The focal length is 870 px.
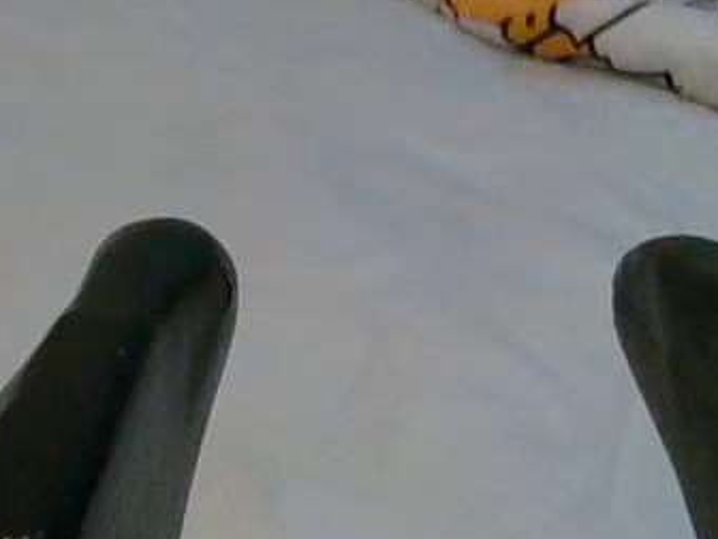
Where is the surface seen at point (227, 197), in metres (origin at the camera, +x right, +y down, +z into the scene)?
(-0.071, -0.039, 0.472)

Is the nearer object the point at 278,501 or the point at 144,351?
the point at 144,351

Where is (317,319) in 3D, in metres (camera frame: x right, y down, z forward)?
(-0.019, 0.022, 0.390)

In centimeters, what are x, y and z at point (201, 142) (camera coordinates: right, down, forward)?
(-9.5, -7.7, 52.0)

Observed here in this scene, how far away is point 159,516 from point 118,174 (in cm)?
42.7

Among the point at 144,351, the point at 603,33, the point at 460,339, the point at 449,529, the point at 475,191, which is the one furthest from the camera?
the point at 603,33

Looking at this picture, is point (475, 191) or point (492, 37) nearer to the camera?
point (475, 191)

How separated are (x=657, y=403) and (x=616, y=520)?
0.23m

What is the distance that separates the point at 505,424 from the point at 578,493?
0.04 meters

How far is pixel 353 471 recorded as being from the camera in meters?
0.32

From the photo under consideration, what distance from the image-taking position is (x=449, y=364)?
371 mm

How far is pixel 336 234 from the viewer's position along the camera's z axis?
44.8 centimetres

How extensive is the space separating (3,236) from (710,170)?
40.5cm

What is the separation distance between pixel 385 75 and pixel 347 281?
24.9cm

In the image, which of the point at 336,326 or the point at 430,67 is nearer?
the point at 336,326

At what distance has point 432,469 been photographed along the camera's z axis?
325 mm

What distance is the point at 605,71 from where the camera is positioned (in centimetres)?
63.7

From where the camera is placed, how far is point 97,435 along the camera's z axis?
0.07 metres

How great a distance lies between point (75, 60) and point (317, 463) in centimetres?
40.1

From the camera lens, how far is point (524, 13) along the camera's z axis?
0.66 m

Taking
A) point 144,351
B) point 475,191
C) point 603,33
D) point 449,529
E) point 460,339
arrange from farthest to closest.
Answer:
point 603,33 → point 475,191 → point 460,339 → point 449,529 → point 144,351

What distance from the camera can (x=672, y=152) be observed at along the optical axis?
21.30 inches

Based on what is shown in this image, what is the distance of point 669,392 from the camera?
0.10m
